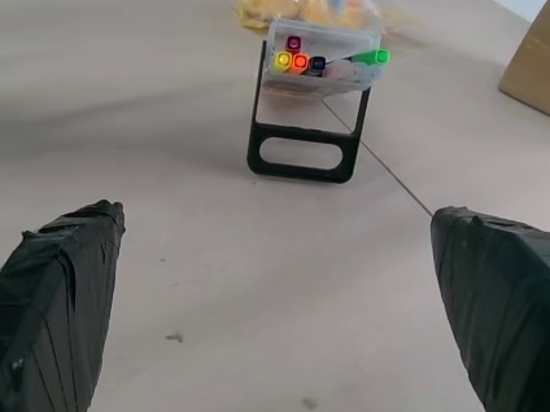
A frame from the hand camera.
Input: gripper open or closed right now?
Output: open
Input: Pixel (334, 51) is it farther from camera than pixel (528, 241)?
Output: yes
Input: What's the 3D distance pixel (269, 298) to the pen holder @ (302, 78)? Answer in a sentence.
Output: The segment joining pixel (269, 298) and the pen holder @ (302, 78) has a length of 5.6 in.
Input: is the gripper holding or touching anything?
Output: No, there's nothing between the jaws.
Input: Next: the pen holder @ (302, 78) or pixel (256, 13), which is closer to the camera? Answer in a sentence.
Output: In this photo, of the pen holder @ (302, 78) and pixel (256, 13), the one closer to the camera is the pen holder @ (302, 78).
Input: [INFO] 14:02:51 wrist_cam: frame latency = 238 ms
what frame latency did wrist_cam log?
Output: The log shows a frame latency of 238 ms.
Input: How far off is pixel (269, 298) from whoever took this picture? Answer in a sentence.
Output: From where the picture was taken, pixel (269, 298) is about 11.5 in away.
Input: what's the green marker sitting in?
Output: the clear plastic container
